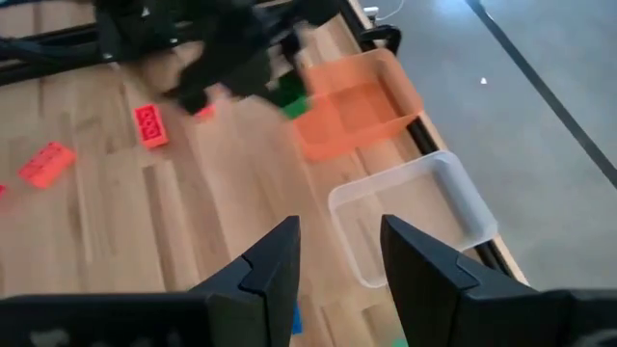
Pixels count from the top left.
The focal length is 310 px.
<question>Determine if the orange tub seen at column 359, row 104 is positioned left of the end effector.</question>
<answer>no</answer>
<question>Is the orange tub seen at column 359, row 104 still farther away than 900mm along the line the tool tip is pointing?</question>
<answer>no</answer>
